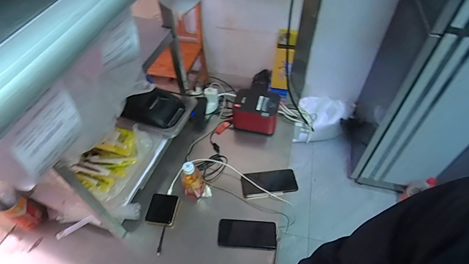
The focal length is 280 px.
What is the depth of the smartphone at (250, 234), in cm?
76.6
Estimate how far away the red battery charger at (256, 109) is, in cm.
100.4
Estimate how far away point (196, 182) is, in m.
0.776
